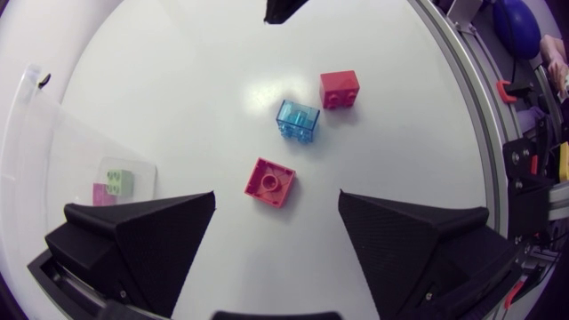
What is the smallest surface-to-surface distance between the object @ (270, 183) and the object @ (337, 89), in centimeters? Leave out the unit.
6.4

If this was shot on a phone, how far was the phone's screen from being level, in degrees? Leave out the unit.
13

